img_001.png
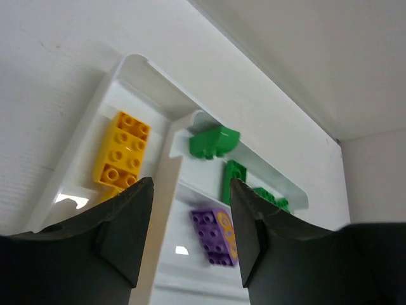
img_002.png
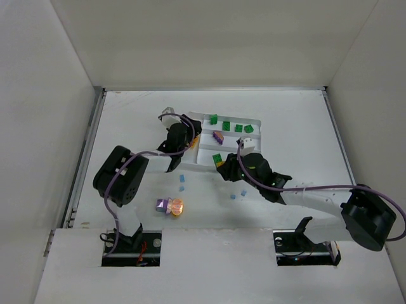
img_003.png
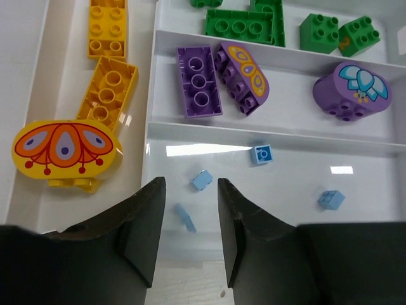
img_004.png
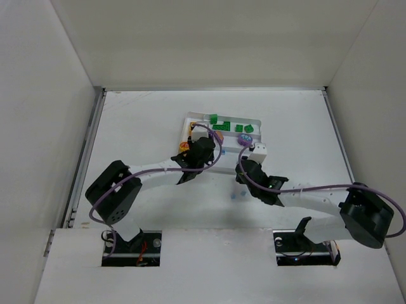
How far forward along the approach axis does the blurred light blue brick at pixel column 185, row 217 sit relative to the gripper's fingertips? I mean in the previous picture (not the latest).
about 1.3 centimeters
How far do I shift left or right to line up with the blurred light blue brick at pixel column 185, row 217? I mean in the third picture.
left: 1.0 centimeters
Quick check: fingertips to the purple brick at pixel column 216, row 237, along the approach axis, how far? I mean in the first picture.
about 1.0 centimeters
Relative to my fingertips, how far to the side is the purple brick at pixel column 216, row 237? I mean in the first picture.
right: 1.8 centimeters
